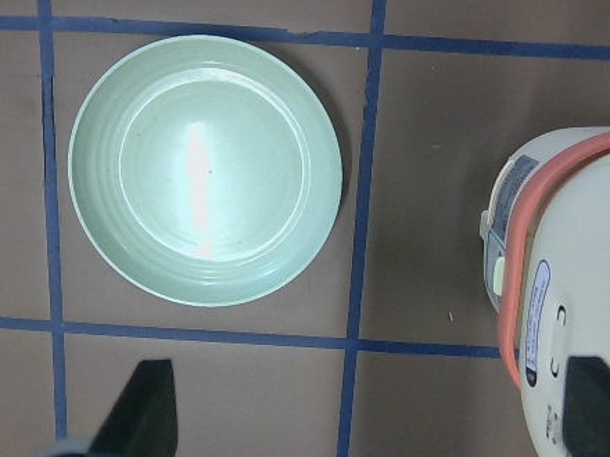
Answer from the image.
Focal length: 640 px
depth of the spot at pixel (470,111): 479 mm
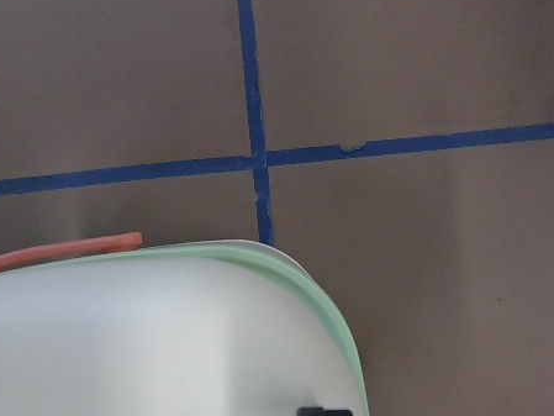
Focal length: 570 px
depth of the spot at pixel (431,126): 383 mm
